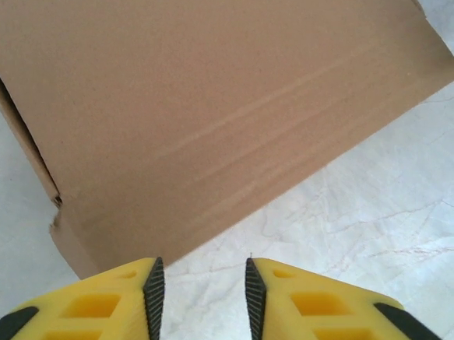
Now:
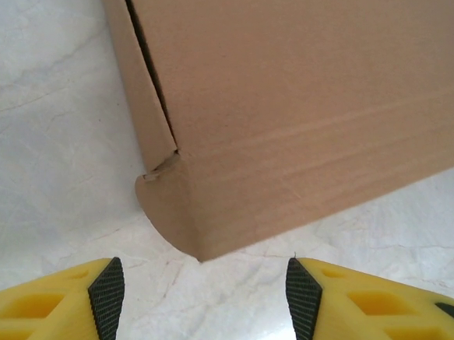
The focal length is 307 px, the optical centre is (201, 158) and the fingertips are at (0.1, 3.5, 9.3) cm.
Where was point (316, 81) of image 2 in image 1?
[199, 85]
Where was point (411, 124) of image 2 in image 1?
[318, 99]
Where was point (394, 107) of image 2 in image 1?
[294, 88]
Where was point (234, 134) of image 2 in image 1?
[116, 163]
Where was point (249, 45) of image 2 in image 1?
[119, 70]
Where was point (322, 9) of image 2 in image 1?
[194, 13]
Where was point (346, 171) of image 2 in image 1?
[252, 168]
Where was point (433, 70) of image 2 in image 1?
[331, 38]
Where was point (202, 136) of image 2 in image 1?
[83, 175]
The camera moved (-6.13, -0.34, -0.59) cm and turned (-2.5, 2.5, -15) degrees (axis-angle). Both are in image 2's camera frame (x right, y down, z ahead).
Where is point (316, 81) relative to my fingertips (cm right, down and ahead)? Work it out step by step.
In image 1: (199, 85)
Lens distortion: small
Corrected for the turn = (199, 85) rotated by (2.5, -2.5, 15) degrees = (207, 71)
Parallax in x = 207 - 316 = -109 px
Pixels from centre = 207 - 201 = 6 px
Depth = (focal length * move right - pixels from centre * move ahead) / parallax = (307 * (-6.13) - 6 * (-0.59)) / (-109) = (-1881.91 - (-3.54)) / (-109) = -1878.37 / (-109) = 17.2 cm
Right of the camera = (x - centre x) * depth / focal length = (316 - 201) * 17.2 / 307 = 6.4 cm
Down from the camera = (y - centre y) * depth / focal length = (81 - 158) * 17.2 / 307 = -4.3 cm
Offset = (right, down, depth) - fingertips = (6.4, -4.3, 17.2) - (0.1, 3.5, 9.3) = (6.3, -7.8, 7.9) cm
Between the fingers? no
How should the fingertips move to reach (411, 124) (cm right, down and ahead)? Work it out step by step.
In image 1: (318, 99)
Lens distortion: small
Corrected for the turn = (318, 99) rotated by (2.5, -2.5, 15) degrees = (317, 117)
Parallax in x = 317 - 411 = -94 px
Pixels from centre = 317 - 201 = 116 px
Depth = (focal length * move right - pixels from centre * move ahead) / parallax = (307 * (-6.13) - 116 * (-0.59)) / (-94) = (-1881.91 - (-68.44)) / (-94) = -1813.47 / (-94) = 19.3 cm
Right of the camera ~ 13.4 cm
Down from the camera ~ -2.2 cm
Offset = (right, down, depth) - fingertips = (13.4, -2.2, 19.3) - (0.1, 3.5, 9.3) = (13.3, -5.7, 10.0) cm
Between the fingers? no
